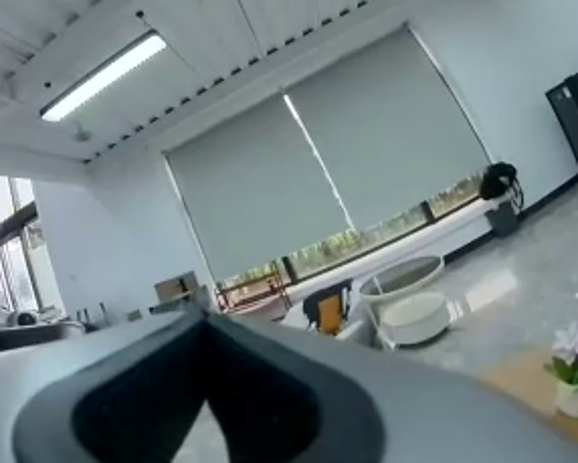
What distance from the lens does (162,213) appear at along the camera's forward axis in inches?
148.73

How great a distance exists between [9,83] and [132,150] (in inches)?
81.60

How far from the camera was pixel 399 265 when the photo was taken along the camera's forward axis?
103.97 inches

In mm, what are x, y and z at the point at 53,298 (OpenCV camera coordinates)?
(-4023, 1375, 4425)

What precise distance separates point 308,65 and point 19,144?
361.7 cm

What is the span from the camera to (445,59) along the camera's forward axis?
325.8cm

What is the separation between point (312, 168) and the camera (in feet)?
12.111

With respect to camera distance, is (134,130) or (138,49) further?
(134,130)

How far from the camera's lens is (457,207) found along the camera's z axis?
140.54 inches

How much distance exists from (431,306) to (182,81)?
3.173 meters

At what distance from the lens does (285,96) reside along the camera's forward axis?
3629 millimetres

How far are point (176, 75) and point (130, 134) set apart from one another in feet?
4.195

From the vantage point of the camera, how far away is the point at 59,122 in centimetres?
249.3

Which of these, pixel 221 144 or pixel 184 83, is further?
pixel 221 144

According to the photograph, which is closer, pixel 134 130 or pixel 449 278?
pixel 449 278

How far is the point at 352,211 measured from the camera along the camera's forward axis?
369.1cm

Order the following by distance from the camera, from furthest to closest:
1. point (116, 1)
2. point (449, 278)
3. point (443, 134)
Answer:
point (443, 134) → point (449, 278) → point (116, 1)

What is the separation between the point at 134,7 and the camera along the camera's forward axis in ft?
4.866

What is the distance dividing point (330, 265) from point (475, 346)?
7.183 ft

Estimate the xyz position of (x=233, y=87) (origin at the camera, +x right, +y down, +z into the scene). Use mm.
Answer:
(-631, -1736, 3389)

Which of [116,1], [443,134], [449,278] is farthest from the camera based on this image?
[443,134]

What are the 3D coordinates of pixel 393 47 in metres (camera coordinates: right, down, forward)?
(1.408, -2.211, 3.415)

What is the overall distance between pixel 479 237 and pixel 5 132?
17.136 feet
